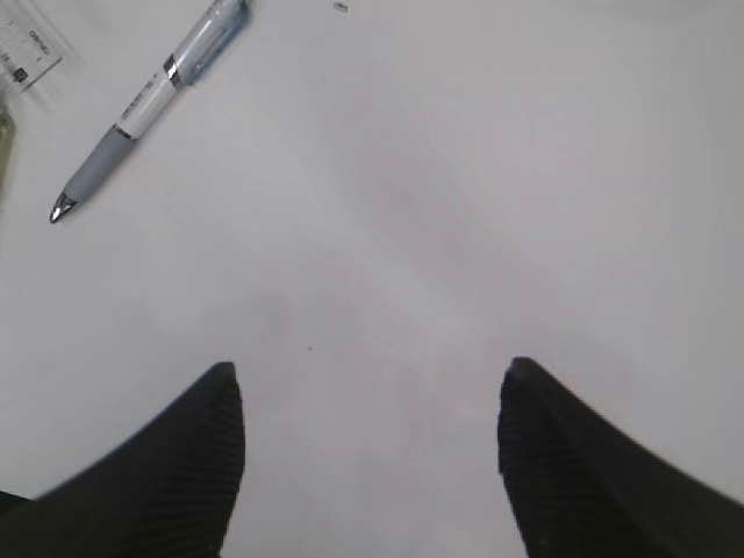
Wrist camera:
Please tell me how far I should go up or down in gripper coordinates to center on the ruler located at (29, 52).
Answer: 5.0cm up
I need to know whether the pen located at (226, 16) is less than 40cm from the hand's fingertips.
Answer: yes
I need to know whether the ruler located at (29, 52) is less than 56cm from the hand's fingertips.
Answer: yes
